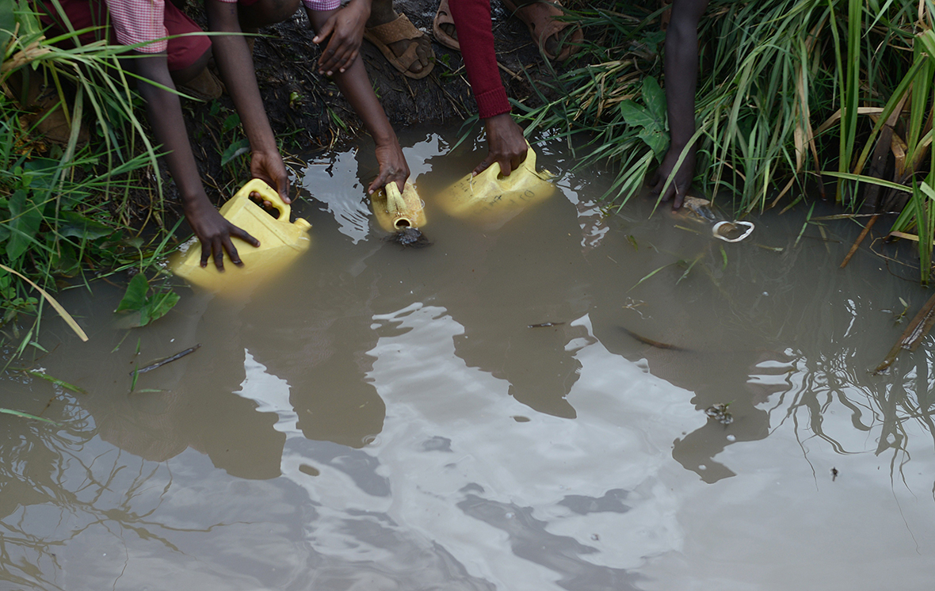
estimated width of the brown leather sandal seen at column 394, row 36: 0.1 meters.
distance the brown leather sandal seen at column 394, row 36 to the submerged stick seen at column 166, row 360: 1.0 meters.
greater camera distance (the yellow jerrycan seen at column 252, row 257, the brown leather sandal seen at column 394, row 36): The brown leather sandal.
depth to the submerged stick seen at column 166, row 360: 1.3 meters.
